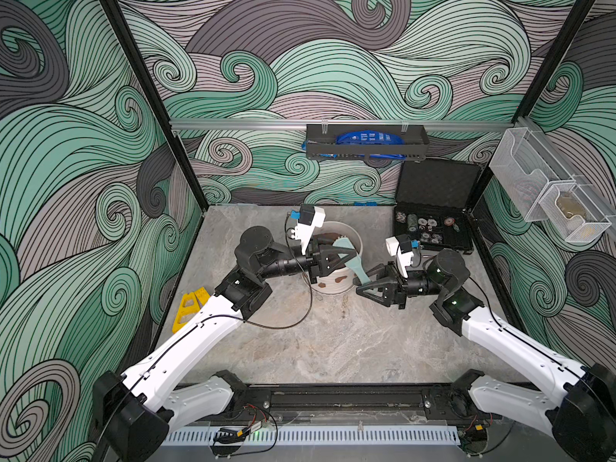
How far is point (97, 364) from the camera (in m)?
0.689
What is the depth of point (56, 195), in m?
0.583
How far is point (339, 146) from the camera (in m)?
0.919
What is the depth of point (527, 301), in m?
0.937
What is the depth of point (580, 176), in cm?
72.4
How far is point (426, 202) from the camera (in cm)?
117.0
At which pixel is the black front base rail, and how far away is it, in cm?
(260, 397), 76.0 cm
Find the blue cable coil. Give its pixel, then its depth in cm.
(360, 137), 94.3 cm
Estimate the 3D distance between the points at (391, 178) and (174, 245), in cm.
89.4
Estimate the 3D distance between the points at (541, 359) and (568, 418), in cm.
7.9
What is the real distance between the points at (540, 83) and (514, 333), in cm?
78.9
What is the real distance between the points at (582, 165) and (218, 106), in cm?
108.9
